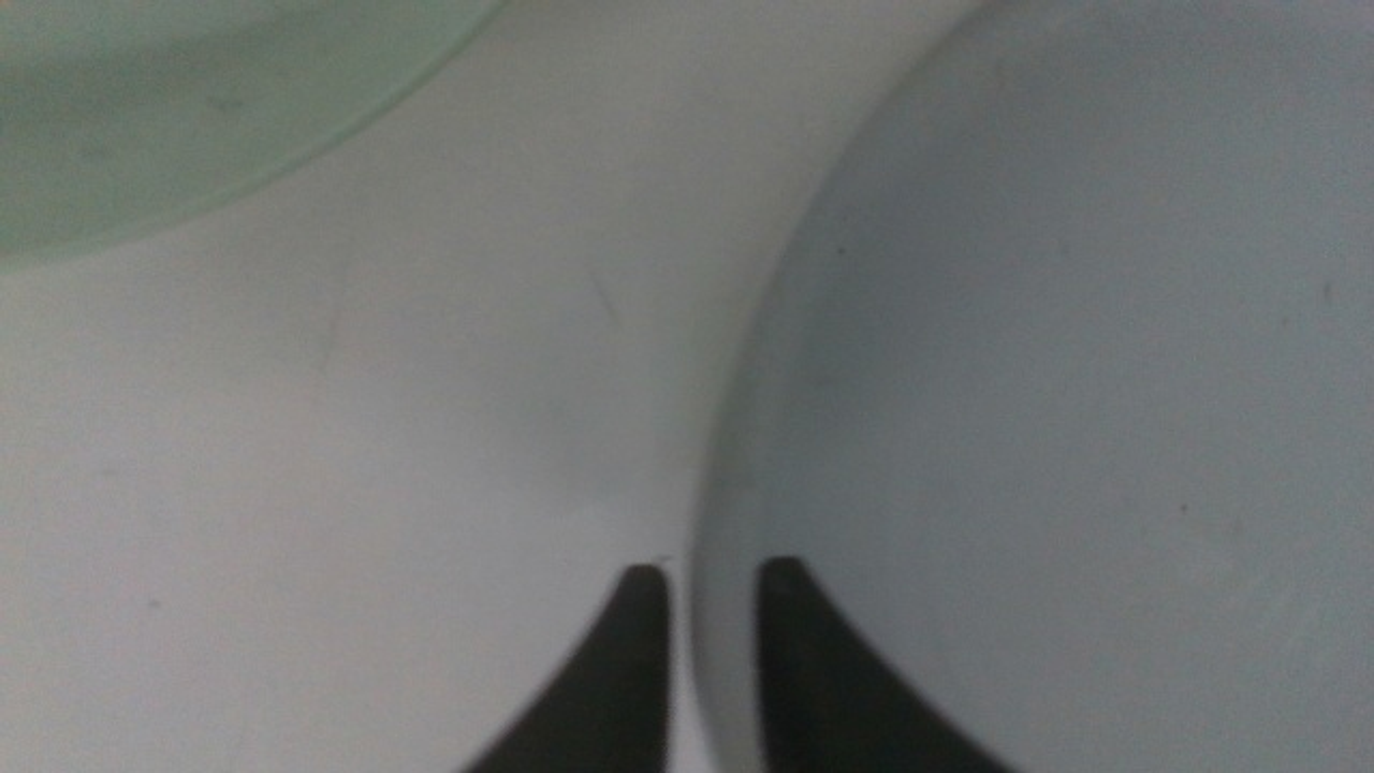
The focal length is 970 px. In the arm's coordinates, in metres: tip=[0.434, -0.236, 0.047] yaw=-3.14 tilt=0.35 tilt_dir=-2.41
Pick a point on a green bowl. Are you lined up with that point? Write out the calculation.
Green bowl: pixel (174, 95)
Spot straight below the gripper: (677, 561)
Error right in the image ≈ -0.060 m
Error up in the image ≈ 0.067 m
Image right, in the arm's axes = (cos(yaw), sin(yaw)) = (cos(-3.14), sin(-3.14)) = (-1.000, -0.002)
Image up, in the arm's axes = (-sin(yaw), cos(yaw)) = (0.002, -1.000)
Move = error right · image right + error up · image up = -0.060 · (-1.000, -0.002) + 0.067 · (0.002, -1.000) = (0.060, -0.067) m
Target = tip + move = (0.434, -0.236) + (0.060, -0.067) = (0.494, -0.303) m
Distance to move = √(0.060² + (-0.067)²) = 0.090 m
Lined up (within 0.02 m)? 0.090 ≥ 0.02, so no
